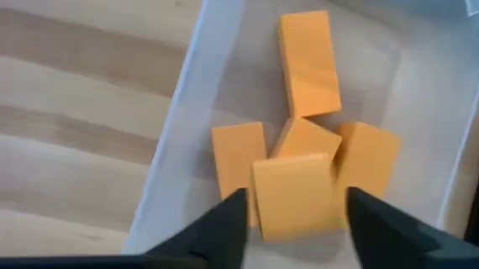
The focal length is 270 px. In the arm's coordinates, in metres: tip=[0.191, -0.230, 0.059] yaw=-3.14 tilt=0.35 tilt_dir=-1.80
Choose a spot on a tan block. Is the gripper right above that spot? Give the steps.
Tan block: at (305, 139)
Going straight down, the gripper lands at: (280, 178)
Error right in the picture ~ 0.010 m
Error up in the picture ~ 0.025 m
Picture right, in the arm's axes = (cos(yaw), sin(yaw)) = (cos(-3.14), sin(-3.14)) = (-1.000, -0.002)
Picture up, in the arm's axes = (-sin(yaw), cos(yaw)) = (0.002, -1.000)
Move = error right * picture right + error up * picture up = 0.010 * (-1.000, -0.002) + 0.025 * (0.002, -1.000) = (-0.010, -0.025) m
New position = tip + move = (0.191, -0.230) + (-0.010, -0.025) = (0.181, -0.255) m
Length of the move = sqrt((-0.010)**2 + (-0.025)**2) = 0.027 m
Lined up (within 0.02 m)? 0.027 >= 0.02, so no
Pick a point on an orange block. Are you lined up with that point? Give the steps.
Orange block: at (307, 51)
Going straight down, the gripper lands at: (280, 178)
Error right in the picture ~ 0.014 m
Error up in the picture ~ 0.077 m
Picture right, in the arm's axes = (cos(yaw), sin(yaw)) = (cos(-3.14), sin(-3.14)) = (-1.000, -0.002)
Picture up, in the arm's axes = (-sin(yaw), cos(yaw)) = (0.002, -1.000)
Move = error right * picture right + error up * picture up = 0.014 * (-1.000, -0.002) + 0.077 * (0.002, -1.000) = (-0.014, -0.077) m
New position = tip + move = (0.191, -0.230) + (-0.014, -0.077) = (0.177, -0.307) m
Length of the move = sqrt((-0.014)**2 + (-0.077)**2) = 0.078 m
Lined up (within 0.02 m)? 0.078 >= 0.02, so no
